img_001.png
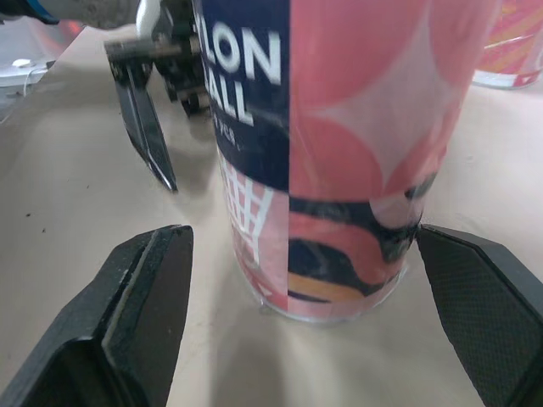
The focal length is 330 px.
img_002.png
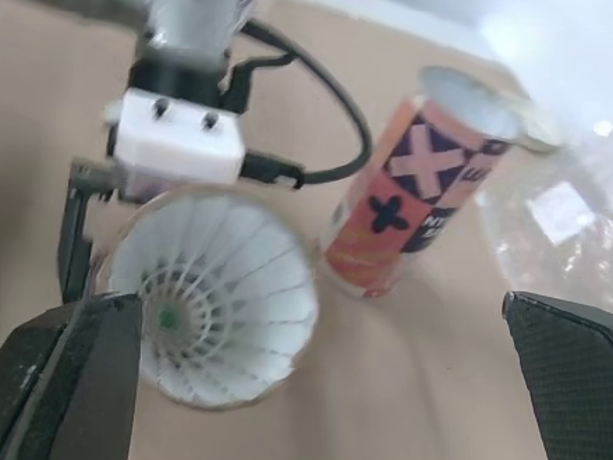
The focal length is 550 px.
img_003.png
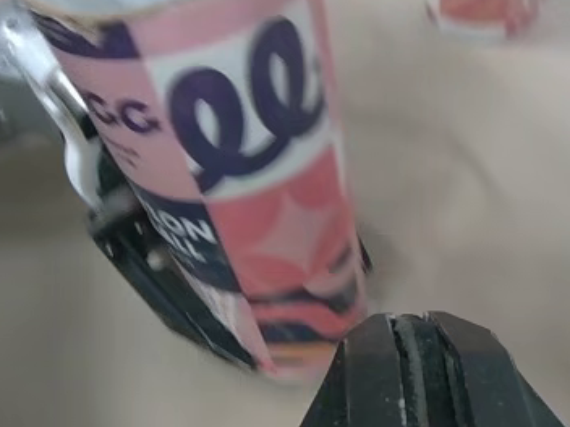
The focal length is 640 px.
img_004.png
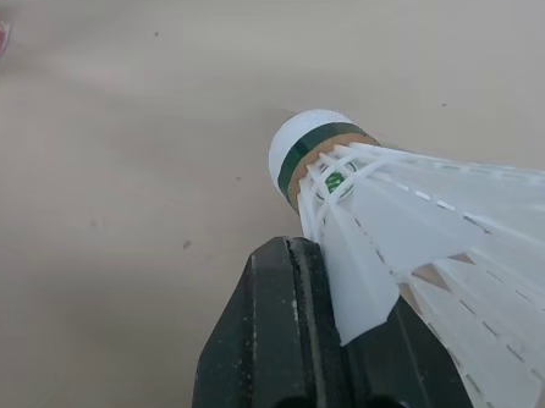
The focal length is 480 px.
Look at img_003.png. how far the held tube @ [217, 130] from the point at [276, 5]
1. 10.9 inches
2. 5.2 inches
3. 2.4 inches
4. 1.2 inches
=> 4. 1.2 inches
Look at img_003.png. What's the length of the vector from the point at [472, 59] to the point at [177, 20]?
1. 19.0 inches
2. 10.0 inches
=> 2. 10.0 inches
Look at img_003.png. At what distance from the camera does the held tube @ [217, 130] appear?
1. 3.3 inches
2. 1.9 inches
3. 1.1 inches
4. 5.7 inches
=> 4. 5.7 inches
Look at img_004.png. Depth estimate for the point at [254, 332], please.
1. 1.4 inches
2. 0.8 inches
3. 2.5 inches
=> 3. 2.5 inches
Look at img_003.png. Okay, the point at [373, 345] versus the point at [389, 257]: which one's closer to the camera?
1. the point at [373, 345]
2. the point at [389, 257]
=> 1. the point at [373, 345]
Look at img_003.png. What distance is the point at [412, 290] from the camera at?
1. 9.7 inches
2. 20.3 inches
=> 1. 9.7 inches
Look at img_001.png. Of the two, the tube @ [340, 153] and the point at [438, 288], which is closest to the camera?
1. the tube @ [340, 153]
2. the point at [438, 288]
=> 1. the tube @ [340, 153]
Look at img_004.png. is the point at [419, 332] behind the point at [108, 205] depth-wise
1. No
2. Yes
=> 1. No
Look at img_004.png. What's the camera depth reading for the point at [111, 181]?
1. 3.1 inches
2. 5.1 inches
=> 2. 5.1 inches
